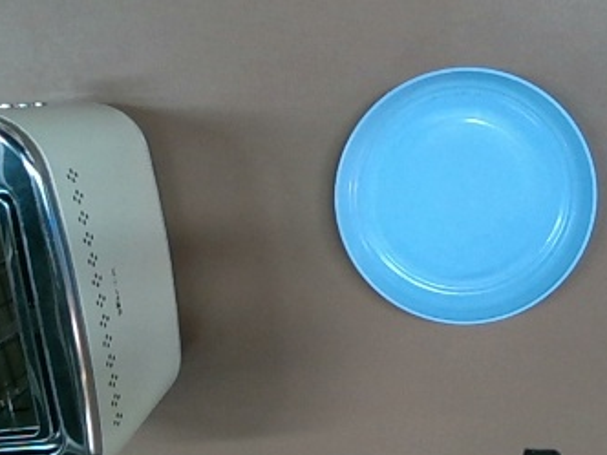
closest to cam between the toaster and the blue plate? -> the toaster
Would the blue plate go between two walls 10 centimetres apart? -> no
